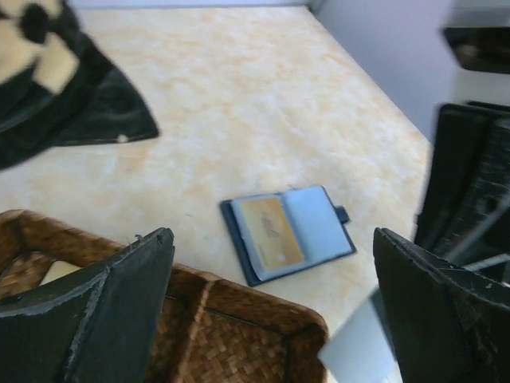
**Question:** How far ahead of the fingertips, along the gripper's axis, is the gold credit card @ column 279, row 251? In centimeters, please. A rough figure will do.
**Answer:** 12 centimeters

**Question:** what sideways move puts the gripper in line with the wicker basket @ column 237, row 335? In centimeters, please. A rough figure will do.
**Answer:** 3 centimeters left

**Question:** Suppose you drive the end effector forward by 1.4 centimeters. Would you still come up short of the wicker basket? Yes or no?
**Answer:** yes

